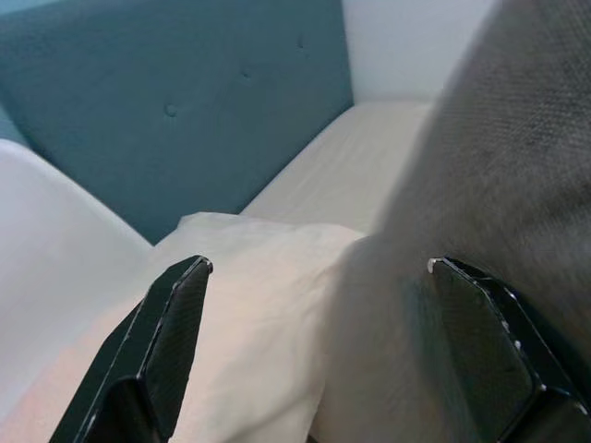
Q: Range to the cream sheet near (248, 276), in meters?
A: 0.46 meters
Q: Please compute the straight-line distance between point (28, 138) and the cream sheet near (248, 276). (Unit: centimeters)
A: 36 centimeters
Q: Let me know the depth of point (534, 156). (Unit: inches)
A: 3 inches
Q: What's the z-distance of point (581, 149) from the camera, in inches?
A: 3 inches
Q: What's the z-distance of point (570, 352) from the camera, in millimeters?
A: 70 millimeters
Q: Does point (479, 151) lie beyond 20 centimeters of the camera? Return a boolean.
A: false
